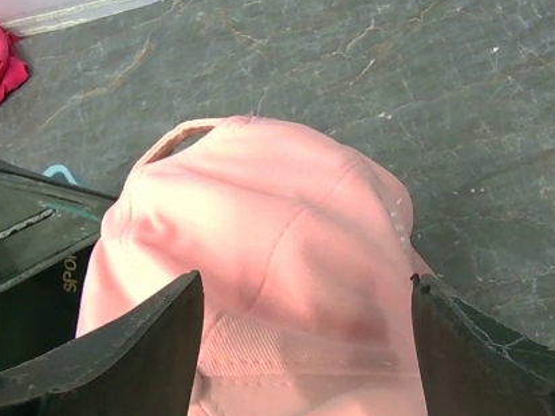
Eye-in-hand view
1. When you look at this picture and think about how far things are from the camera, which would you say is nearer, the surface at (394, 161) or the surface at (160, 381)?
Should be the surface at (160, 381).
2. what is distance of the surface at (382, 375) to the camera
The depth is 18.4 centimetres.
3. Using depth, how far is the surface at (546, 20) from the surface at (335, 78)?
Roughly 18.9 centimetres.
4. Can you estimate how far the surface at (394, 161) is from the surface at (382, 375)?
28.9 centimetres
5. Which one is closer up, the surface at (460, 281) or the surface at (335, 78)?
The surface at (460, 281) is closer.
